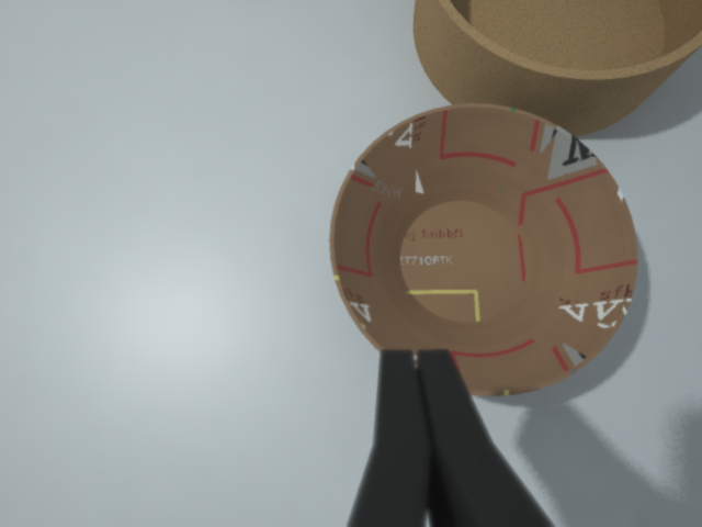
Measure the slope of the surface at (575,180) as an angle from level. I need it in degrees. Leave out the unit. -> 51
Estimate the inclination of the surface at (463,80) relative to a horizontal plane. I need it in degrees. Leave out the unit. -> 89
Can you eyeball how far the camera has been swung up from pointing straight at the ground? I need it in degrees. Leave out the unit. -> 14
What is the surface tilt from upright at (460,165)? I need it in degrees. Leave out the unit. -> 41
